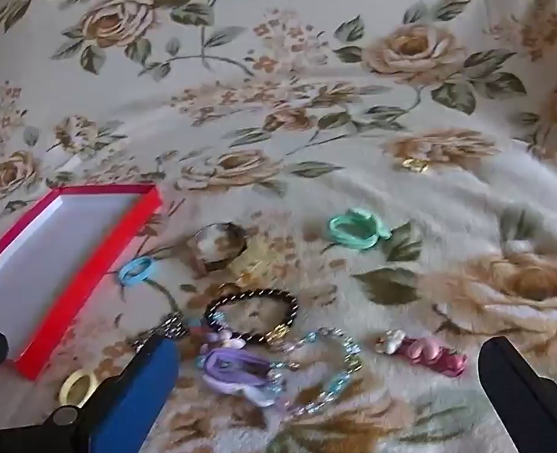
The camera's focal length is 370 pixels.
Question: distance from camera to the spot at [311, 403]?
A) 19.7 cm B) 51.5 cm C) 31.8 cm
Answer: A

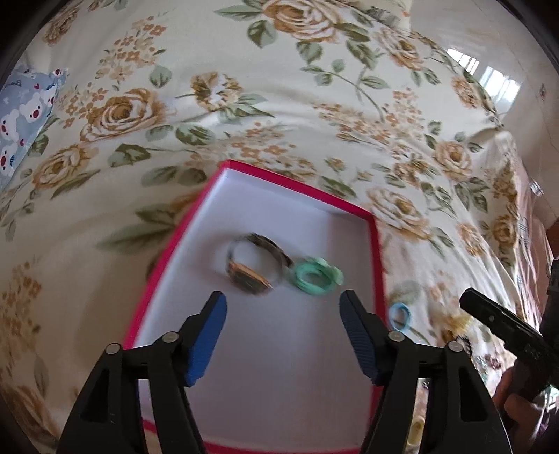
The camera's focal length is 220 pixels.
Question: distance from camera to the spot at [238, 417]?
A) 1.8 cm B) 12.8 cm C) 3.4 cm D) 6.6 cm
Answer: B

